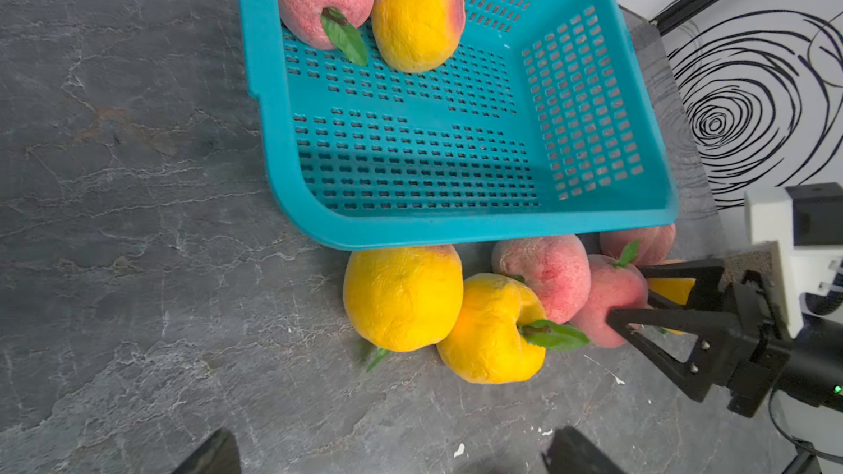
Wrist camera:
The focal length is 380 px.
Were the pink peach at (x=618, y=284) dragged directly toward the gripper, would it drift left or right in this view? left
If a hook dragged the pink peach horizontally until it lined up with the picture's centre, would it move right or left? left
